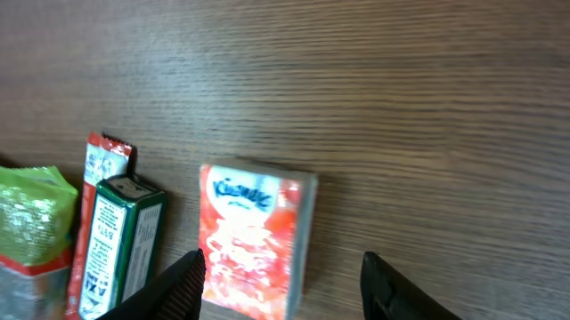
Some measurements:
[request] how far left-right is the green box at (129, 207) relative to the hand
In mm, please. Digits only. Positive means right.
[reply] -84
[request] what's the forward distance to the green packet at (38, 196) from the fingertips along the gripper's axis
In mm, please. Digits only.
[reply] 98
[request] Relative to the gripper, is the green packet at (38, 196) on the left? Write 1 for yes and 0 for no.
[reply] 1
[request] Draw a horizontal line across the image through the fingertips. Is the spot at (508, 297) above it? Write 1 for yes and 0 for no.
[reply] 0
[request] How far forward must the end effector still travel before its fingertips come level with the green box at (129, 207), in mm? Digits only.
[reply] 61
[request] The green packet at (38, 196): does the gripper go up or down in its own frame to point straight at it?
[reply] down
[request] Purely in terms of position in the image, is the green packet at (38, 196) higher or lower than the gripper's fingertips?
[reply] higher
